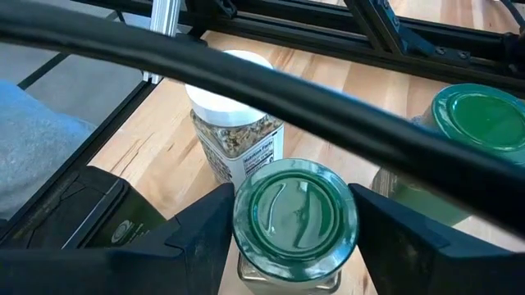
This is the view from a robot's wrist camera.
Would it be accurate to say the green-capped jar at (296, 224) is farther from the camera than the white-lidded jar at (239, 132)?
no
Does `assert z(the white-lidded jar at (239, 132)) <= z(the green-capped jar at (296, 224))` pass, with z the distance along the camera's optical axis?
no
